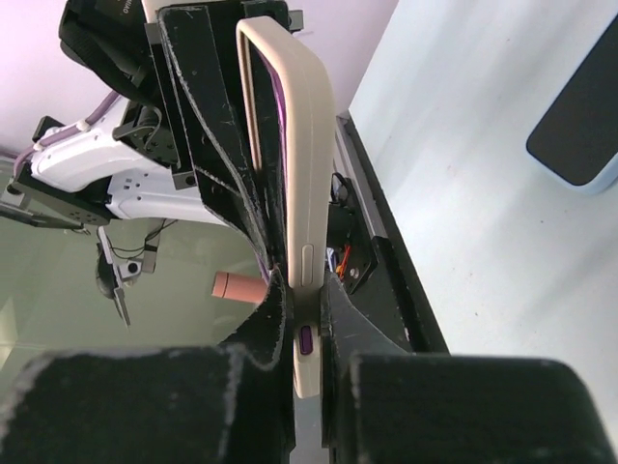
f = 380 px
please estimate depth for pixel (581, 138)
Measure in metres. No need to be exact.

0.24m

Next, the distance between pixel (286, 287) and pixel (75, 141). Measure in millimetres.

357mm

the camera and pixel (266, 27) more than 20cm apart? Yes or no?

no

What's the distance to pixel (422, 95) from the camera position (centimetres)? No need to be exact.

47cm

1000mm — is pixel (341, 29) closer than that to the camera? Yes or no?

yes

